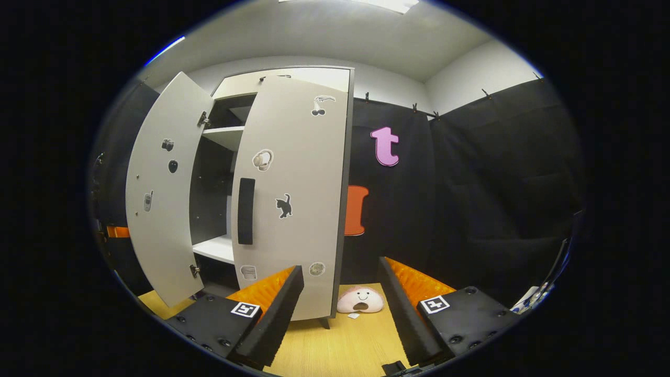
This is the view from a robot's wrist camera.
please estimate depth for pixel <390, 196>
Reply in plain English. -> Depth: 38.7 inches.
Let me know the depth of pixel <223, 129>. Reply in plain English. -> Roughly 17.9 inches from the viewpoint.
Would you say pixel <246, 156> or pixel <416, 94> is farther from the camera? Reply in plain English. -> My answer is pixel <416, 94>.
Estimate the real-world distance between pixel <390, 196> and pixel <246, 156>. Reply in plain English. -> Somewhere around 33.3 inches.
